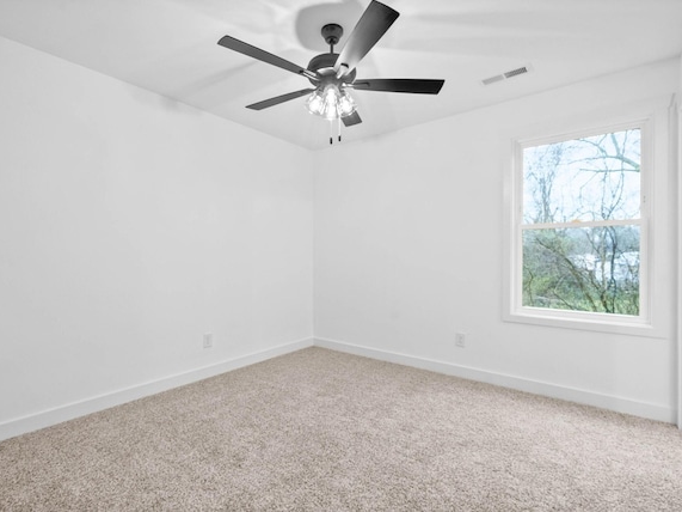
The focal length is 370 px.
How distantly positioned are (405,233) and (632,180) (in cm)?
180

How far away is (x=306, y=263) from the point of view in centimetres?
442

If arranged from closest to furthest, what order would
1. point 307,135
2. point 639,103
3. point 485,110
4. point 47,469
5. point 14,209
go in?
point 47,469
point 14,209
point 639,103
point 485,110
point 307,135

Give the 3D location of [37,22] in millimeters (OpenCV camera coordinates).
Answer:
(-1710, -1315, 2042)

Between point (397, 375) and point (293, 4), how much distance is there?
9.52 feet

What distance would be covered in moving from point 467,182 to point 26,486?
356 cm

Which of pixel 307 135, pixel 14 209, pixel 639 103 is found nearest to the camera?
pixel 14 209

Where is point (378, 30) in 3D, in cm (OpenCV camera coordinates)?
(16, -99, 165)

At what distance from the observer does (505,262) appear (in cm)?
316

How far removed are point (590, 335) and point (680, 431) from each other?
704 millimetres

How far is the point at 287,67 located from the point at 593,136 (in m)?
2.42

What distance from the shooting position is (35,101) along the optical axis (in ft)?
7.54

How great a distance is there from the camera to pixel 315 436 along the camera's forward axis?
88.5 inches

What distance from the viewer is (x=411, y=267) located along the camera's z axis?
12.2ft

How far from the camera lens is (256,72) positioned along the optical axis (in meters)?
2.62

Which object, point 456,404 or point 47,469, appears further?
point 456,404

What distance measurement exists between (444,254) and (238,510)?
2625 millimetres

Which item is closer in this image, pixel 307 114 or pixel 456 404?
pixel 456 404

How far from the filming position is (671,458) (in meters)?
2.07

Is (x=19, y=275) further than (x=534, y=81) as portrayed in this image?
No

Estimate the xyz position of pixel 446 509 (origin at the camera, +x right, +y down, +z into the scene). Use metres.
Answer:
(0.45, 1.09, 1.62)

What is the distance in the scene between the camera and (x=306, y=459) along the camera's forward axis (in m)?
1.98

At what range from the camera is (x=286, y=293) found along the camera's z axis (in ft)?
13.6
